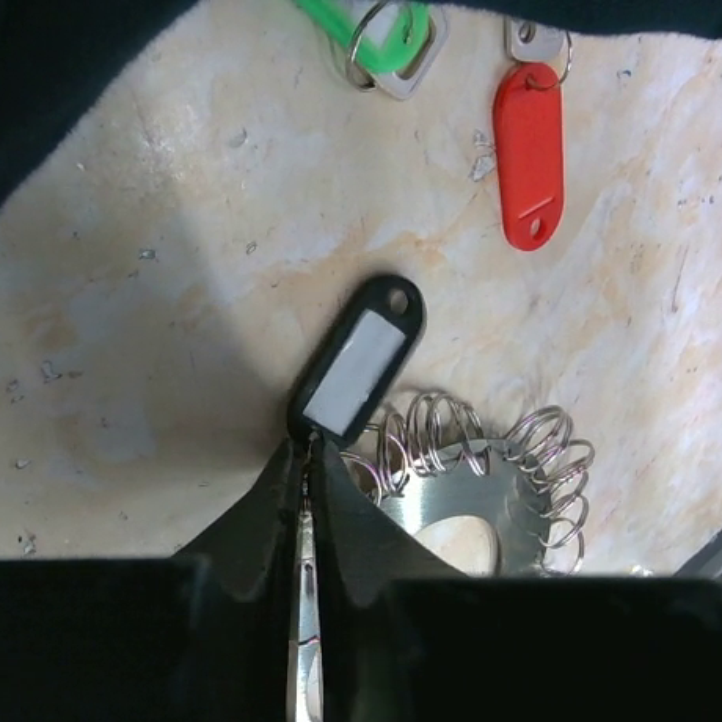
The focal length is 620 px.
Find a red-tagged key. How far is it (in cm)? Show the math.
Location: (528, 98)
Endpoints: (525, 65), (532, 250)
Size in pixels = √((532 - 525)² + (250 - 65)²) = 185 px
Actual size ≈ 4.8 cm
Depth = focal length × actual size / size in pixels = 620 × 4.8 / 185 = 16.1 cm
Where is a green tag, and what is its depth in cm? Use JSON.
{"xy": [396, 35], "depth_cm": 12.3}
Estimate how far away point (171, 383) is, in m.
0.129
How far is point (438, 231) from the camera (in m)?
0.153
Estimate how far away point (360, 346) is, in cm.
14.7
